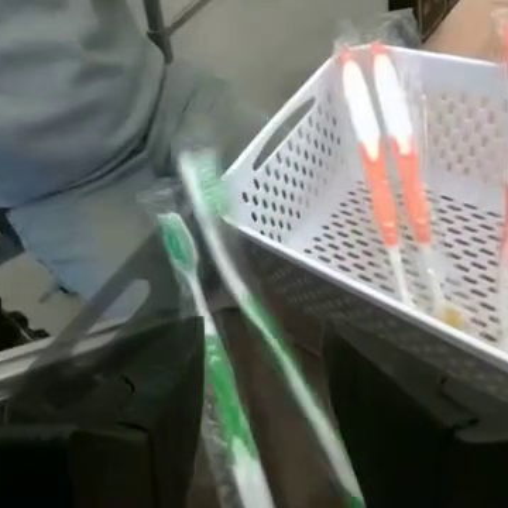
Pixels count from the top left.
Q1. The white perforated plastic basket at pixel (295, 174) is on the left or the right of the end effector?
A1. Right.

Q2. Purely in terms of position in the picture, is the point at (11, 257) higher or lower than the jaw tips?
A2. In the picture, the point at (11, 257) appears higher than the jaw tips.

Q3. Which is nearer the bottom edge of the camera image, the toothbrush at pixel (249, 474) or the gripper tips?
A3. The toothbrush at pixel (249, 474) is closer to the bottom edge than the gripper tips.

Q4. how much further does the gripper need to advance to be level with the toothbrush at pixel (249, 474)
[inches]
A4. About 2.6 in along the axis.

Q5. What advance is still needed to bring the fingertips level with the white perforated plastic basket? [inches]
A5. Close to 7.5 in.

